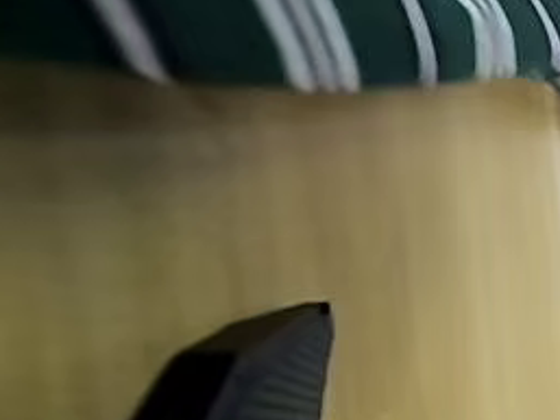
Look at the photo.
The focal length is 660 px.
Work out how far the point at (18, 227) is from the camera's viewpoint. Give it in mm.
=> approximately 99 millimetres
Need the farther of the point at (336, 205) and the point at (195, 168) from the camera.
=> the point at (336, 205)
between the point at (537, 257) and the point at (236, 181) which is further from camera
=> the point at (537, 257)
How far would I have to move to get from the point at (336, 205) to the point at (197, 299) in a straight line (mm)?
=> approximately 38 millimetres
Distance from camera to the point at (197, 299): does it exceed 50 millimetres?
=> yes
